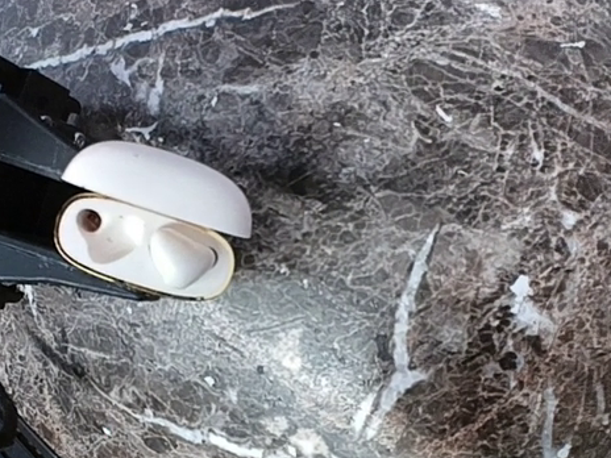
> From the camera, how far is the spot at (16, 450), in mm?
Roughly 216 mm from the viewpoint.
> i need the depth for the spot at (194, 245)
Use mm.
The depth is 118 mm.
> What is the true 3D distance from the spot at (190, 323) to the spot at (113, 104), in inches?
4.1 in or so.
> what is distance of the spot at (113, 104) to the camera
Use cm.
It's about 18.8 cm away.
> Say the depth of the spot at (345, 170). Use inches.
Approximately 5.7 in.
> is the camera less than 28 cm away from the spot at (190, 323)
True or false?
true
